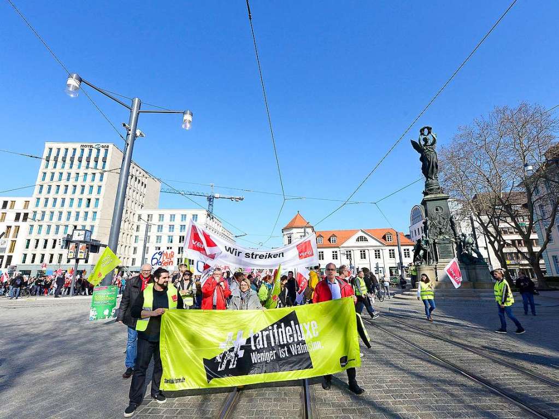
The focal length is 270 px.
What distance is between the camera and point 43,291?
26.0 meters

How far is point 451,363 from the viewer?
5.24m

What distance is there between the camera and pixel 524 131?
2320cm

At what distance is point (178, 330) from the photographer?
424 centimetres

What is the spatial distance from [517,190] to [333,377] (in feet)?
105

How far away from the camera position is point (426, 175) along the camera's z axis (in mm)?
22047

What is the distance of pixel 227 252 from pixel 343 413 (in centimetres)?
583

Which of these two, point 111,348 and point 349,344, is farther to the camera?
point 111,348

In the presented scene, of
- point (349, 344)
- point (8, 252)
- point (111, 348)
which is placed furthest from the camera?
point (8, 252)

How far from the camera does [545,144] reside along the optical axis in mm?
22547

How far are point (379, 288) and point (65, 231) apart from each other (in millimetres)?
70796

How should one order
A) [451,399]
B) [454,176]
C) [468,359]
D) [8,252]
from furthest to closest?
[8,252], [454,176], [468,359], [451,399]

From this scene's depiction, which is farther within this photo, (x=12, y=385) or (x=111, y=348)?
(x=111, y=348)

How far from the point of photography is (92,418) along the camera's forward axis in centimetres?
337

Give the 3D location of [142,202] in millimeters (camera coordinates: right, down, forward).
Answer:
(-38367, -1842, 75312)

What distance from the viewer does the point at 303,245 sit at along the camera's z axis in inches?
352

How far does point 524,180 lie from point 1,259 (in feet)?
321

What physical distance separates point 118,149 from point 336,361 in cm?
7774

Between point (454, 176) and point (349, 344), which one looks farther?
point (454, 176)

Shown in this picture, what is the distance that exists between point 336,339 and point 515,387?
8.99 feet

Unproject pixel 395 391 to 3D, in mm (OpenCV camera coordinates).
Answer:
(1762, 2767, 4078)

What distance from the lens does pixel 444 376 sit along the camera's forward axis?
4.62 metres

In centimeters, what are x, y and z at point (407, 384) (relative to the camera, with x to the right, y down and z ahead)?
(205, 280, 429)
